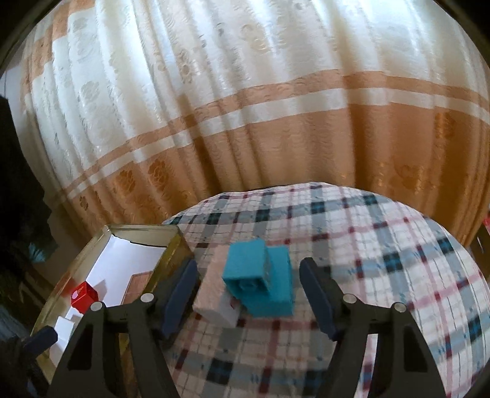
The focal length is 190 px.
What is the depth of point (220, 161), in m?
0.397
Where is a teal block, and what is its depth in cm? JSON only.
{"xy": [260, 282], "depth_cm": 13.7}
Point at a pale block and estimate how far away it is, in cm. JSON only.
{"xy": [214, 291], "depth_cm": 15.1}
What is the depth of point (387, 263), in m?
0.151
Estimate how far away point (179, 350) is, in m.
0.142
